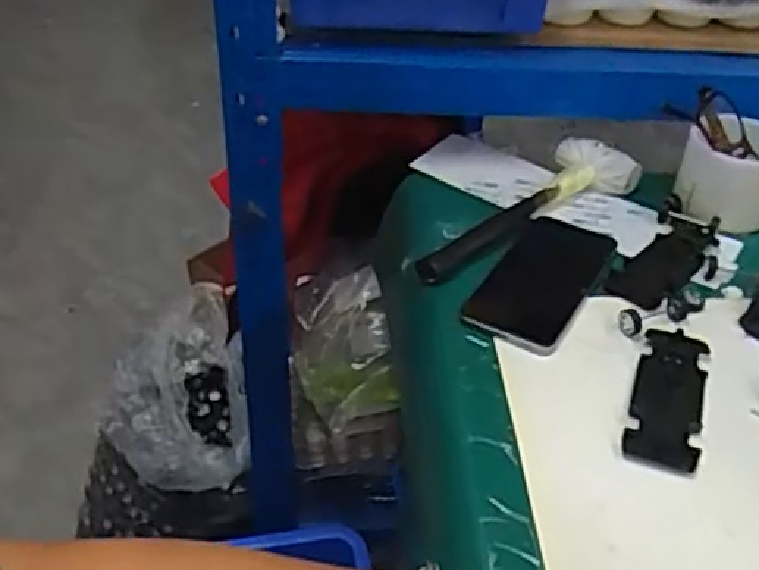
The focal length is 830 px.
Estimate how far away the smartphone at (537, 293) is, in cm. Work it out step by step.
Opposite edges: (575, 225), (503, 338)
Actual size across the line of sight: about 10.5 cm
Size in pixels = sqrt((575 - 503)^2 + (338 - 225)^2) = 134 px
Depth = focal length * actual size / size in pixels = 830 * 10.5 / 134 = 65.0 cm
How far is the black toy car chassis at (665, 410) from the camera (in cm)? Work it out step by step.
Opposite edges: (679, 329), (653, 467)
Actual size across the line of sight: about 9.4 cm
Size in pixels = sqrt((679 - 653)^2 + (467 - 329)^2) = 140 px
Depth = focal length * actual size / size in pixels = 830 * 9.4 / 140 = 55.7 cm
